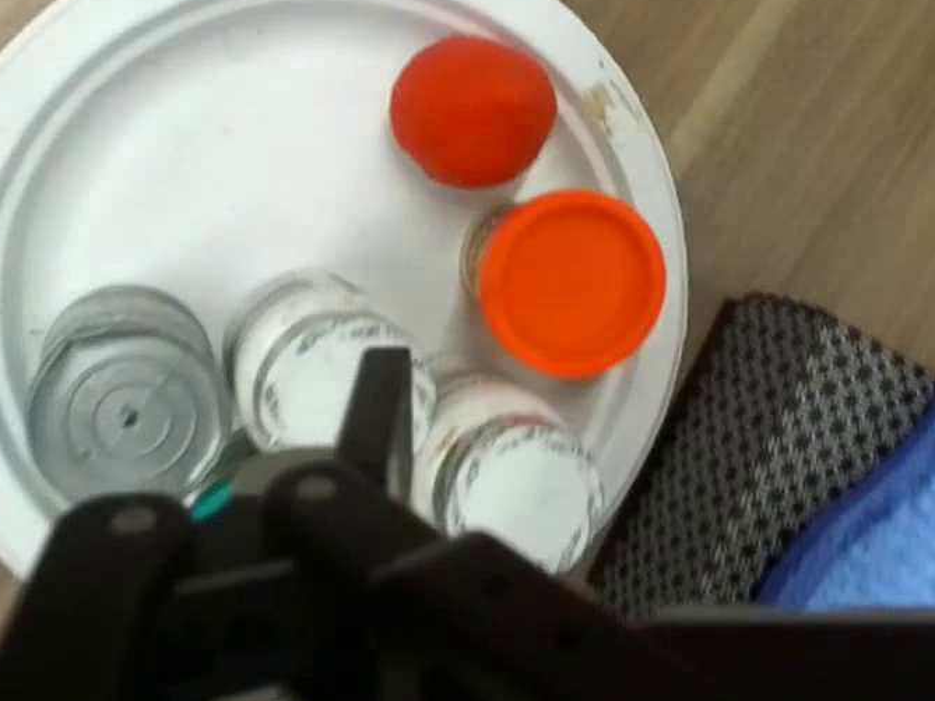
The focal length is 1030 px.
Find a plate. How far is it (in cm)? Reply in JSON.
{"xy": [165, 157], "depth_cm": 28.7}
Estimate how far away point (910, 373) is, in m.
0.295
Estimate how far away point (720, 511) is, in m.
0.289
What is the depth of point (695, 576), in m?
0.287
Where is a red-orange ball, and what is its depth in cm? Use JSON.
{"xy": [470, 91], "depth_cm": 26.7}
